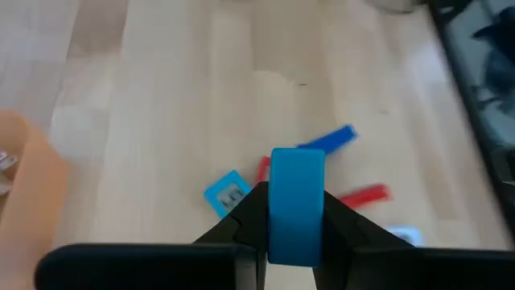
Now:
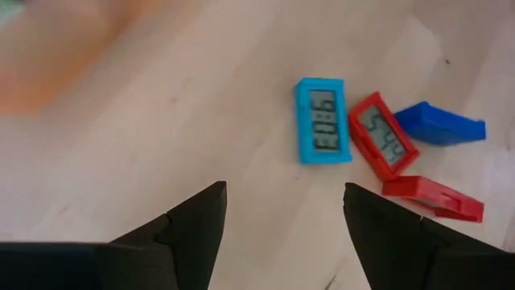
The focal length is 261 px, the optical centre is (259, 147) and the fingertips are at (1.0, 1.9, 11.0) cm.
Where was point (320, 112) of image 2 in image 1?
[234, 203]
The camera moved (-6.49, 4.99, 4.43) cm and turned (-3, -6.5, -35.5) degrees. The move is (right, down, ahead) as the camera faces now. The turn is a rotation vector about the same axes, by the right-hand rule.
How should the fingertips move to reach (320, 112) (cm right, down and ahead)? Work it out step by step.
In image 1: (234, 203)
Lens distortion: small
Corrected for the turn = (234, 203) rotated by (3, 6.5, 35.5) degrees = (239, 174)
Disparity in x = 239 - 320 = -81 px
Pixels from centre = 239 - 259 = -20 px
Depth = (focal length × move right - pixels from centre × move ahead) / disparity = (261 × (-6.49) - (-20) × 4.43) / (-81) = (-1693.89 - (-88.6)) / (-81) = -1605.29 / (-81) = 19.8 cm
Right of the camera = (x - centre x) × depth / focal length = (320 - 259) × 19.8 / 261 = 4.6 cm
Down from the camera = (y - centre y) × depth / focal length = (112 - 147) × 19.8 / 261 = -2.7 cm
Offset = (right, down, depth) - fingertips = (4.6, -2.7, 19.8) - (1.0, 1.9, 11.0) = (3.6, -4.6, 8.8) cm
Between the fingers? no
